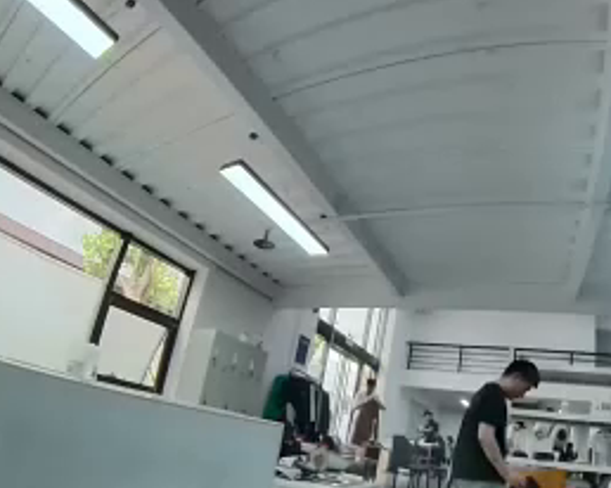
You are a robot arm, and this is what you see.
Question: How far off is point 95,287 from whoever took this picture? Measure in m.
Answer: Approx. 3.446 m

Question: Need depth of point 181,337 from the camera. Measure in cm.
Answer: Approx. 398.6 cm

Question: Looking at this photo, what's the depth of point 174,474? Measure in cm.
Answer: Approx. 32.0 cm

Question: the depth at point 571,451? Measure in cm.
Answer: Approx. 215.0 cm

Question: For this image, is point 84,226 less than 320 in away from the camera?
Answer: Yes

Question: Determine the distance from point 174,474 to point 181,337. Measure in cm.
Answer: Approx. 395.7 cm

